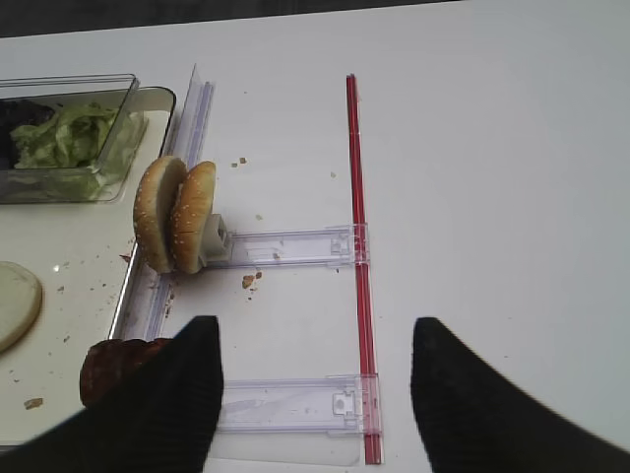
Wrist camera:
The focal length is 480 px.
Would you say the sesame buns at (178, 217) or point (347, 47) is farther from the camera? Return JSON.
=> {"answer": "point (347, 47)"}
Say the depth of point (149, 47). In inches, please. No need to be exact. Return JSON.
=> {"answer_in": 24}
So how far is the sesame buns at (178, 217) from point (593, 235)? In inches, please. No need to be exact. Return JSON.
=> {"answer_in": 13}
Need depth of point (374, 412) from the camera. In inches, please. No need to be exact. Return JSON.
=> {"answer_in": 13}
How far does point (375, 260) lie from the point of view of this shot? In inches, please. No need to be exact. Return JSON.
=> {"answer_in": 15}
